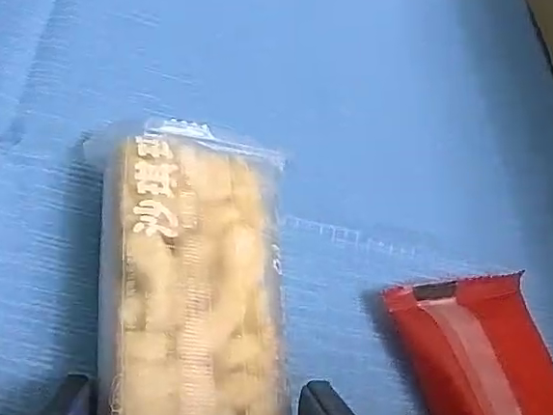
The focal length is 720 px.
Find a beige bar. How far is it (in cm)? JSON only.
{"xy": [191, 352], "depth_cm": 15.4}
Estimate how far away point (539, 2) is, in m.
0.338
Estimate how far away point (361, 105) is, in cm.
26.1
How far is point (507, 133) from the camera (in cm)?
28.1
